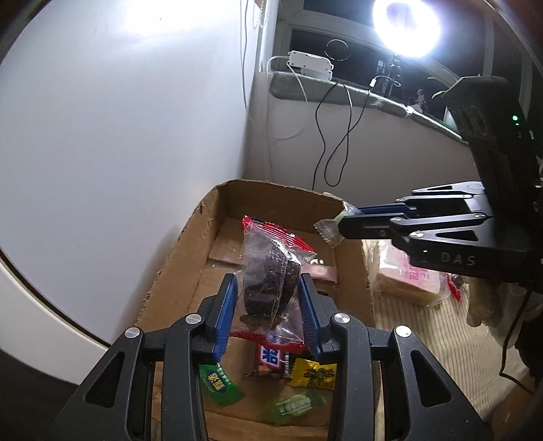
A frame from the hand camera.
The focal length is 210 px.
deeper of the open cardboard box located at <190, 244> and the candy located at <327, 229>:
the open cardboard box
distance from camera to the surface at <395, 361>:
5.2 cm
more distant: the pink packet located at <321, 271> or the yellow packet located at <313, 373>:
the pink packet
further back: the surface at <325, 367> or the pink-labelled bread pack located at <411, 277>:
the pink-labelled bread pack located at <411, 277>
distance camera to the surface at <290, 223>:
28.5 cm
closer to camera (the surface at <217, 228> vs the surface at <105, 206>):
the surface at <105, 206>
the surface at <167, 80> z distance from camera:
14.4 cm
